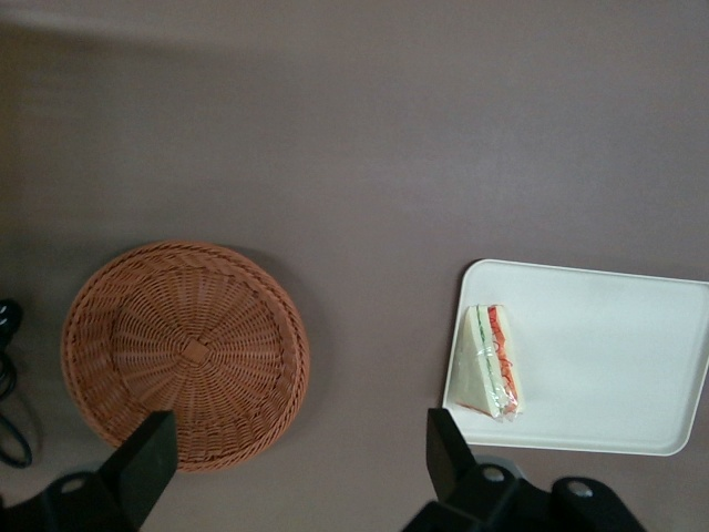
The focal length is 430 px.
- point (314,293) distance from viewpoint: 564 millimetres
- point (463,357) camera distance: 589 millimetres
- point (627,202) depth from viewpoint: 567 millimetres
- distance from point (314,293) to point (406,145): 221 millimetres
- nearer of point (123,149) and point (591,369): point (123,149)
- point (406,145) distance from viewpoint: 538 millimetres
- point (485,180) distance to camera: 551 millimetres
